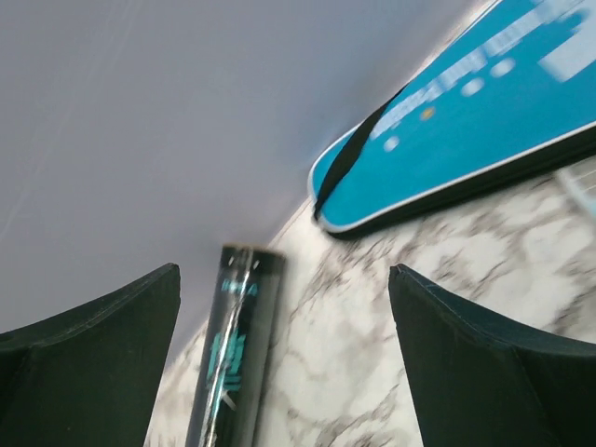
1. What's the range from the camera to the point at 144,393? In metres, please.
Around 0.115 metres.
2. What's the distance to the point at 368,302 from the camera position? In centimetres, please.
Around 33.4 centimetres.
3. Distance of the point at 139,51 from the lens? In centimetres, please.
Around 23.7 centimetres.
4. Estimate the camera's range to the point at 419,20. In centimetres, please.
Around 33.1 centimetres.
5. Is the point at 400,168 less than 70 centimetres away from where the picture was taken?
Yes.
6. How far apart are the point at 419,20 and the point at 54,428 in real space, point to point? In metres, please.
Around 0.381 metres.
